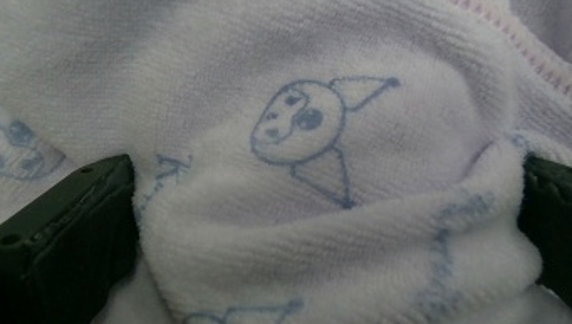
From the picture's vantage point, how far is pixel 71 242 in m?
0.065

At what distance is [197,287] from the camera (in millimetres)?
73

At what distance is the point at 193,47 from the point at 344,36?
3.3 centimetres

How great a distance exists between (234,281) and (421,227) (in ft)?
0.125

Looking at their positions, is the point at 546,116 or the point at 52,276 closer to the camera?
the point at 52,276

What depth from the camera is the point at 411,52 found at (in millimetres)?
77

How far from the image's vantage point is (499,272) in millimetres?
72

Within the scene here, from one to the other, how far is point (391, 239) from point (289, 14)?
1.97 inches

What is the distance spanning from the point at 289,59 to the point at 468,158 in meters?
0.044

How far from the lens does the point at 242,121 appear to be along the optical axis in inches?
3.10

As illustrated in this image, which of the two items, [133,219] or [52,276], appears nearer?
[52,276]

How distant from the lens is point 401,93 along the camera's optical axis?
0.074m

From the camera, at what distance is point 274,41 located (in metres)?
0.078

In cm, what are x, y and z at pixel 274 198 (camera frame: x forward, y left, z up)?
(7.4, 0.2, -0.7)

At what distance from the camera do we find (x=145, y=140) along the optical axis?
8.3cm

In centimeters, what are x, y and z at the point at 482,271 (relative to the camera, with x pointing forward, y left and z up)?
(7.1, -3.8, -2.1)

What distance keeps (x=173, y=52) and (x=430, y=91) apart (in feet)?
0.184

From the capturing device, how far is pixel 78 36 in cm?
8.1

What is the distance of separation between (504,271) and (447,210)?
0.017 metres

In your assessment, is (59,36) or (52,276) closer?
(52,276)

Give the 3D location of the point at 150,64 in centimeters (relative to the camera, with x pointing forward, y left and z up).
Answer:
(8.3, 3.1, 2.2)
